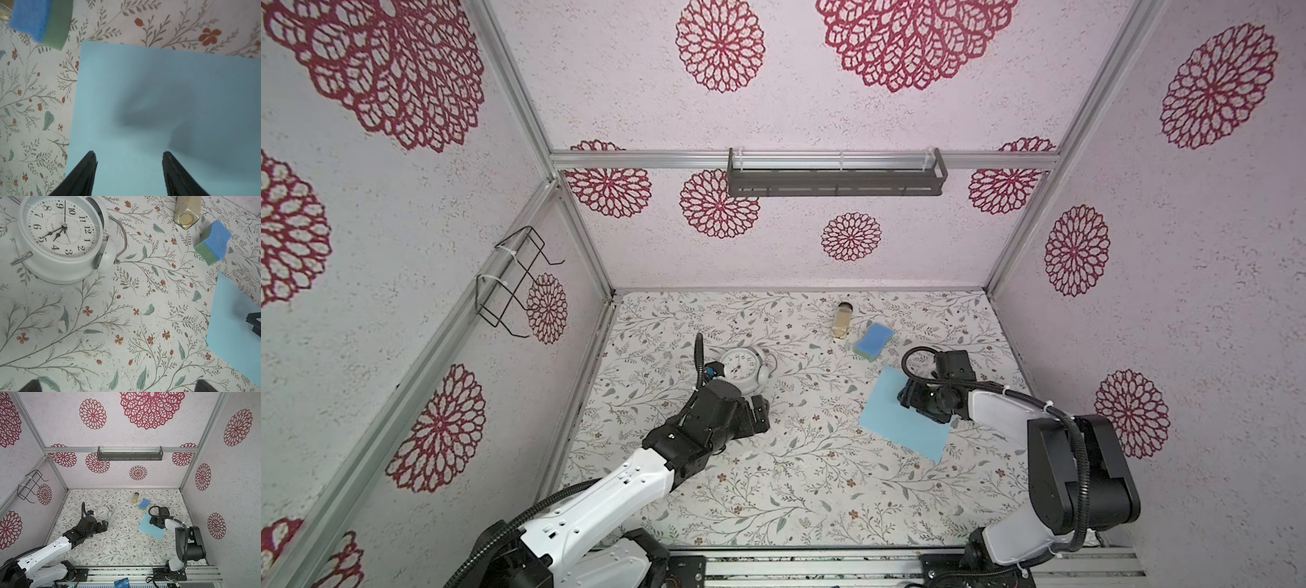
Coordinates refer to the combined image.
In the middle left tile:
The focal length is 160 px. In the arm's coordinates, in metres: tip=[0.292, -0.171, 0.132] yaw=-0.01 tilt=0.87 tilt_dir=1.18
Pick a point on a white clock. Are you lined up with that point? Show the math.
White clock: at (61, 234)
Where the gripper would land if lowered vertically: (75, 371)
Gap right in the image: about -0.038 m
Gap up in the image: about 0.156 m
Image right, in the arm's axes = (cos(yaw), sin(yaw)) = (cos(-0.01), sin(-0.01)) = (1.000, -0.010)
Image up, in the arm's axes = (-sin(yaw), cos(yaw)) = (0.010, 1.000)
Move = gap right * image right + gap up * image up = -0.038 * (1.000, -0.010) + 0.156 * (0.010, 1.000) = (-0.036, 0.156) m
New position = tip + move = (0.292, -0.171) + (-0.036, 0.156) = (0.256, -0.015) m
Distance to move = sqrt((-0.036)^2 + 0.156^2) = 0.160 m
Lined up (within 0.02 m)? 0.160 >= 0.02, so no
